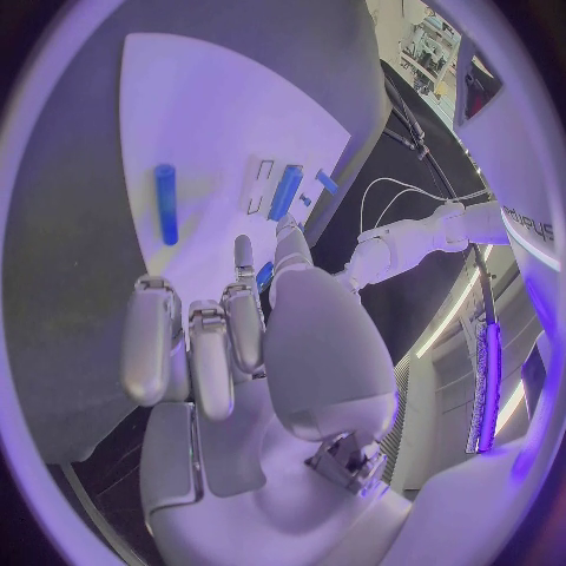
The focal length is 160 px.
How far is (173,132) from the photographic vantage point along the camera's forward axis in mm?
69

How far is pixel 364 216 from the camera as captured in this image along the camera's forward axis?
2.241ft

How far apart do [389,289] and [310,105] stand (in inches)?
39.86

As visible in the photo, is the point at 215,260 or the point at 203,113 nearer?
the point at 203,113

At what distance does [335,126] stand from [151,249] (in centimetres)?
28.5

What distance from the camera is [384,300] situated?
894mm

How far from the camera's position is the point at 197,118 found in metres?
0.074

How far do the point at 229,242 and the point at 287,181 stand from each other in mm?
94

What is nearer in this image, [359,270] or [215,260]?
[215,260]

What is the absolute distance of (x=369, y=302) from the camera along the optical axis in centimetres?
95.2

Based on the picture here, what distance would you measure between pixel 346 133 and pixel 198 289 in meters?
0.348

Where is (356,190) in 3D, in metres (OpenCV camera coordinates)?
(0.378, -0.349, 0.655)

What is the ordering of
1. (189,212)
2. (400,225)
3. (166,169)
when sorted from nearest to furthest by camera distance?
(166,169) < (189,212) < (400,225)

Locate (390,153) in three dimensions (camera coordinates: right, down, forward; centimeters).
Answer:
(50.1, -45.3, 50.8)

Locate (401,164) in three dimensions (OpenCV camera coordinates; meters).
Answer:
(0.546, -0.414, 0.498)

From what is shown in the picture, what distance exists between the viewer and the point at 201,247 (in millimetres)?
160

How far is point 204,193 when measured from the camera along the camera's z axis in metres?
0.120

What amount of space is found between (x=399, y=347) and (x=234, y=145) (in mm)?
1326

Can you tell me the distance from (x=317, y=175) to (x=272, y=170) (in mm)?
126

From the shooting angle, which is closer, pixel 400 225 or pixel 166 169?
pixel 166 169

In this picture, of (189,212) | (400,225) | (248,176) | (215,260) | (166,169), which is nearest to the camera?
(166,169)

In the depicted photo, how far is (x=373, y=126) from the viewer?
341 mm

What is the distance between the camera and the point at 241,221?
18.8 cm
